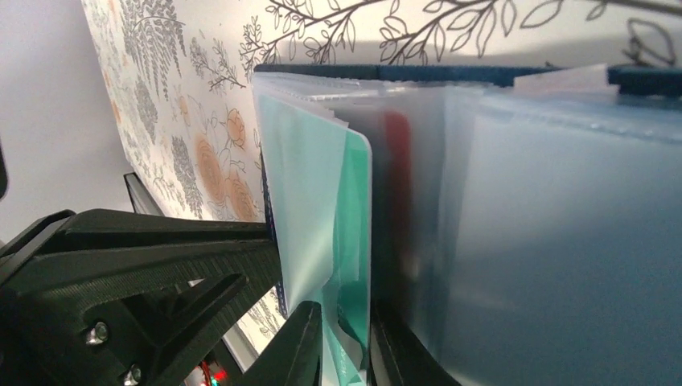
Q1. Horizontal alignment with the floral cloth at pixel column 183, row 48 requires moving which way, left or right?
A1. left

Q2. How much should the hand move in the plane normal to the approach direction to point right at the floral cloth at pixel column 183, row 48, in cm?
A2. 8.5cm to the left, 6.5cm up

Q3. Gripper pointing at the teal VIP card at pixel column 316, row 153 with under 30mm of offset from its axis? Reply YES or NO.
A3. NO

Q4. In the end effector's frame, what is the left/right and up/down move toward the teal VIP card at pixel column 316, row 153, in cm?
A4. 0.8cm to the left, 4.5cm up

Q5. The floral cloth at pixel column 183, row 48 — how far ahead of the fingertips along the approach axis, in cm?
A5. 11.5cm

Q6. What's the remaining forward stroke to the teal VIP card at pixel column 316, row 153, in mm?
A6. 8mm

